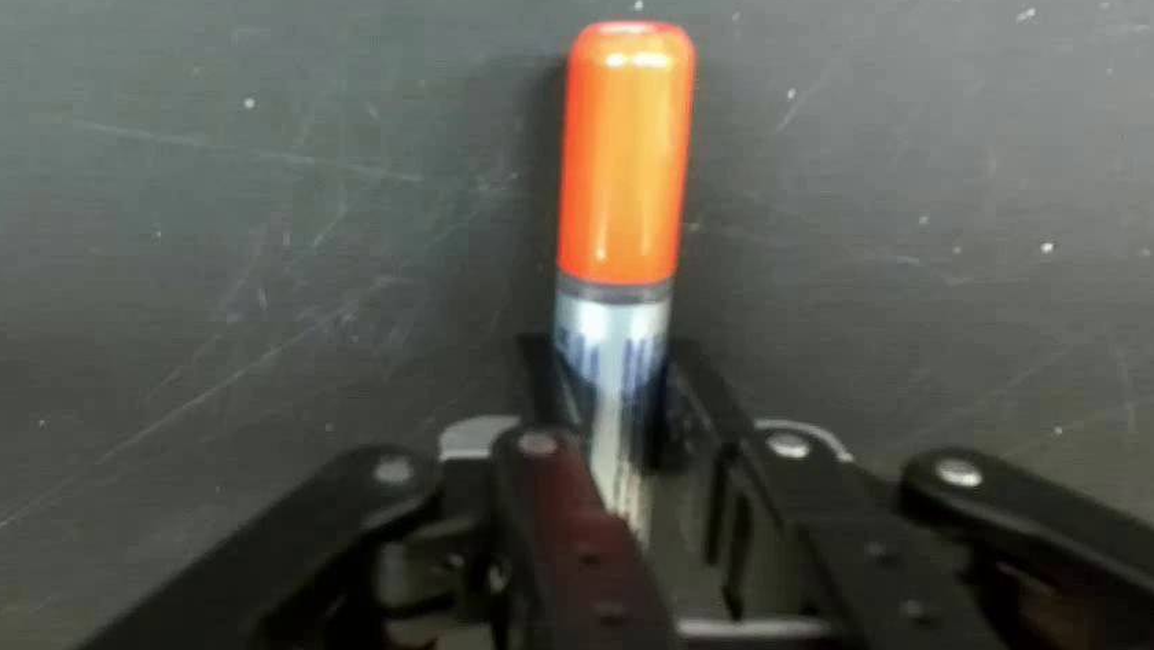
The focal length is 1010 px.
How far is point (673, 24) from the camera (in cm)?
16.1
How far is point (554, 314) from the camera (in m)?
0.178
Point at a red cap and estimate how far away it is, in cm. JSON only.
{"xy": [628, 155], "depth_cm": 14.6}
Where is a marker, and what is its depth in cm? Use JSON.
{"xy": [620, 263], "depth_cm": 15.1}
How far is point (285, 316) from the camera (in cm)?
18.0
